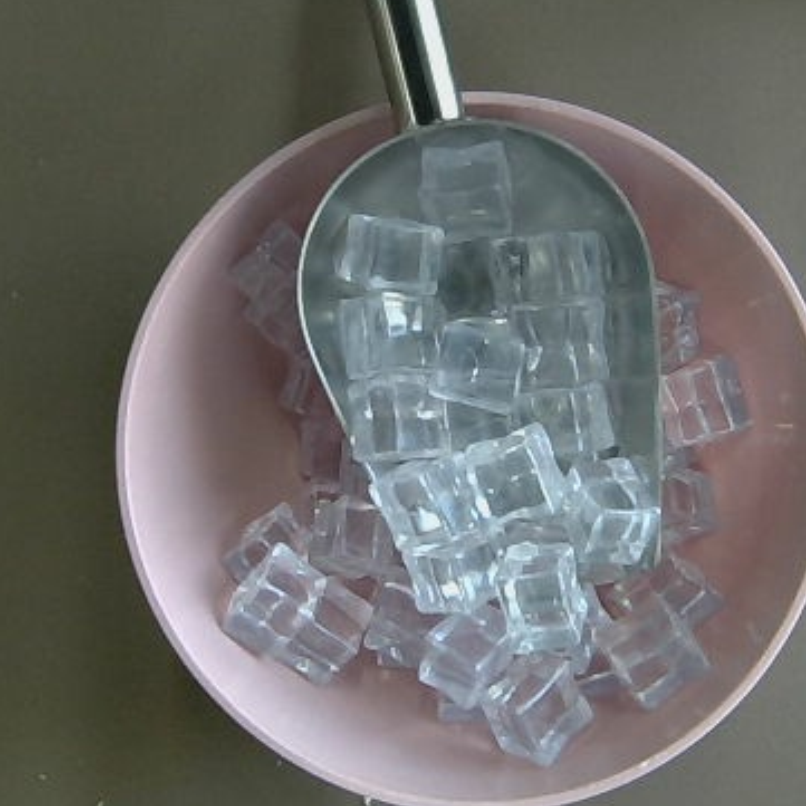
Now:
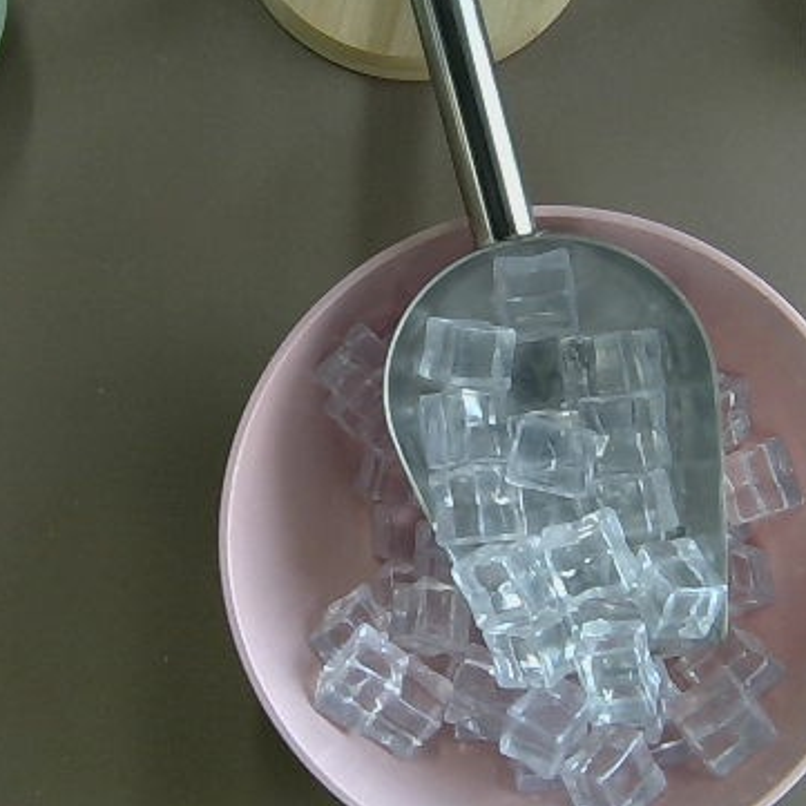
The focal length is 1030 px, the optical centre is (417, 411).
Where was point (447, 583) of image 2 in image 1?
[369, 502]
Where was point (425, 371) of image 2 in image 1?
[346, 273]
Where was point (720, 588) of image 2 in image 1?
[652, 511]
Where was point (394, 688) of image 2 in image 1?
[308, 612]
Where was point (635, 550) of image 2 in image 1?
[565, 469]
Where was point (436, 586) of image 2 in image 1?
[359, 505]
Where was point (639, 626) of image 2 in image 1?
[567, 549]
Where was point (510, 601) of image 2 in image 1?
[430, 522]
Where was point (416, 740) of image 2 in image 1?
[333, 665]
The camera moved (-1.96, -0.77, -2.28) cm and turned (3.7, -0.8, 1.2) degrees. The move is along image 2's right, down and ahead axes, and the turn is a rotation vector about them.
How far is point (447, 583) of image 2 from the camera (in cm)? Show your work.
In image 1: (369, 502)
Lens distortion: small
With the camera's turn undone = (369, 502) rotated by (-3.7, 0.8, -1.2) degrees = (386, 570)
Shift in x = 386 - 447 = -61 px
Pixels from centre = 386 - 417 = -31 px
Depth = (focal length * move right - pixels from centre * move ahead) / shift = (1030 * (-1.96) - (-31) * (-2.28)) / (-61) = (-2018.8 - 70.68) / (-61) = -2089.48 / (-61) = 34.3 cm
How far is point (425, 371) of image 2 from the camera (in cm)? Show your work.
In image 1: (346, 273)
Lens distortion: small
With the camera's turn undone = (346, 273) rotated by (-3.7, 0.8, -1.2) degrees = (359, 342)
Shift in x = 359 - 425 = -66 px
Pixels from centre = 359 - 417 = -58 px
Depth = (focal length * move right - pixels from centre * move ahead) / shift = (1030 * (-1.96) - (-58) * (-2.28)) / (-66) = (-2018.8 - 132.24) / (-66) = -2151.04 / (-66) = 32.6 cm
